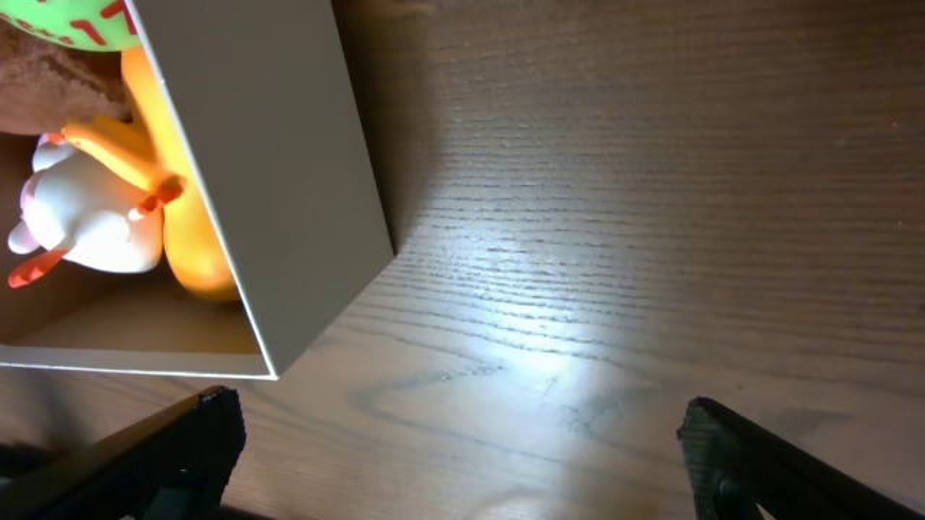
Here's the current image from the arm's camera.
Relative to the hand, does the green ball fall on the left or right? left
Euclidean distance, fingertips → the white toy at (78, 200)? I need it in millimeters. 190
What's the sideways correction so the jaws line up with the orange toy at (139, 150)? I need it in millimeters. left by 128
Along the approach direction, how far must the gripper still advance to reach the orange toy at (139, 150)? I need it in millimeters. 114
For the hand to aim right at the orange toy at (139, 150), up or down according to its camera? up
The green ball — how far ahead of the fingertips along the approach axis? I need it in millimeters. 85
